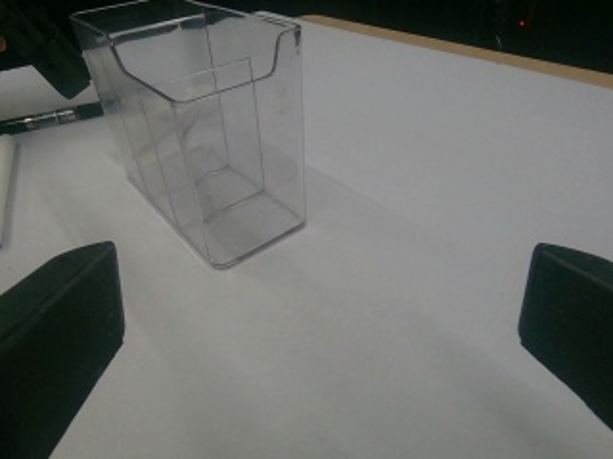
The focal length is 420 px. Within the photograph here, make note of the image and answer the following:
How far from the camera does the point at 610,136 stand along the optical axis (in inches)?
11.55

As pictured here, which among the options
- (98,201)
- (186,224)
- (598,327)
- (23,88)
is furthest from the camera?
(23,88)

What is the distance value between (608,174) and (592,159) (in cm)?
1.9

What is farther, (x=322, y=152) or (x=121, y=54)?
(x=322, y=152)

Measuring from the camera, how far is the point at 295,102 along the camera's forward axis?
0.179 meters

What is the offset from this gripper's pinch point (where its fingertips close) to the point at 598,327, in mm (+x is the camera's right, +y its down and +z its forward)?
(52, 9, -35)

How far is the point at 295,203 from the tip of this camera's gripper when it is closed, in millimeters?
102

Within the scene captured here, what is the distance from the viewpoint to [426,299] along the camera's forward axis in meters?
0.185

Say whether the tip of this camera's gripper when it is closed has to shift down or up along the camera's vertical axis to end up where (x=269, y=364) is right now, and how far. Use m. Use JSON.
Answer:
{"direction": "down", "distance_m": 0.043}

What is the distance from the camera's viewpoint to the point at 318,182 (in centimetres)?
26.0

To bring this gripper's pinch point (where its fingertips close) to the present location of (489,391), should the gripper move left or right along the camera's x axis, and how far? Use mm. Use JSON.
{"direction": "right", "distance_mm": 64}

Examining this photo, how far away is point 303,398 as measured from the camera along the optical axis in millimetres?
148

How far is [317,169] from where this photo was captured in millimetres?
273

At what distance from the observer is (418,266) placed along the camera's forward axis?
202 millimetres

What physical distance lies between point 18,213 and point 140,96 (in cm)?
13.7

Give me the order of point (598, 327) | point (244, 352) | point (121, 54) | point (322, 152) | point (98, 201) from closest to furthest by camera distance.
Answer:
point (598, 327) < point (244, 352) < point (121, 54) < point (98, 201) < point (322, 152)

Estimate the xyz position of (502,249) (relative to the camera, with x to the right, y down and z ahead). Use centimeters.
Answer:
(9.5, 1.0, 21.0)

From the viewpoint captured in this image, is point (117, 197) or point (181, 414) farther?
point (117, 197)

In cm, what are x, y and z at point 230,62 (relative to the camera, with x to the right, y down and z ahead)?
(-3.7, -8.1, 19.7)

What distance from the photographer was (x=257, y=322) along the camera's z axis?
17.5 cm

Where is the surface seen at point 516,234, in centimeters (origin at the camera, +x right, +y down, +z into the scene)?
(10.6, 0.2, 21.9)

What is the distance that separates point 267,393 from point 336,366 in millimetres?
28

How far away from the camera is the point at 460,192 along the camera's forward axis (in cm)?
24.9

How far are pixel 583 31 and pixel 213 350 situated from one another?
204.8 cm

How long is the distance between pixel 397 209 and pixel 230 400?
140mm

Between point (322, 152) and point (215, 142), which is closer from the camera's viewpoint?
point (215, 142)

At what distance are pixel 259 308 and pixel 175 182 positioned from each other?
0.068 metres
